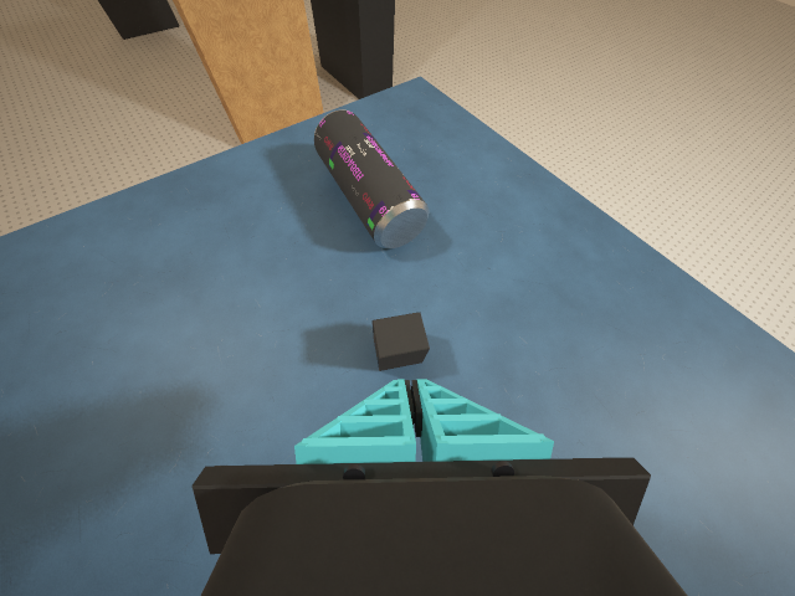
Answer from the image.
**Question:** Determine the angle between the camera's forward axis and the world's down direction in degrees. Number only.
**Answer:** 26

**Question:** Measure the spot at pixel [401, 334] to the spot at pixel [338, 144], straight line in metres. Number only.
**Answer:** 0.178

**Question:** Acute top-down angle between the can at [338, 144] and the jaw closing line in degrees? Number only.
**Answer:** 61

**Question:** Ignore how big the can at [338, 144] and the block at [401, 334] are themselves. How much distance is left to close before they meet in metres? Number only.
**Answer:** 0.073

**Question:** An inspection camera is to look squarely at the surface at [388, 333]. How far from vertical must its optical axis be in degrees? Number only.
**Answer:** 0

